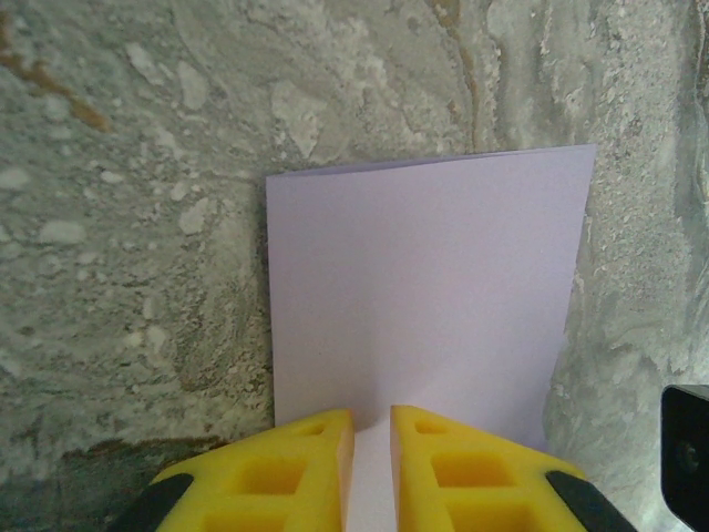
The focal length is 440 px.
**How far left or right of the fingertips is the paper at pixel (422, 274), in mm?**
12 to the right

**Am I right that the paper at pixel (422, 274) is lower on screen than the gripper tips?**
no

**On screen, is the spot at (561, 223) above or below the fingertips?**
above

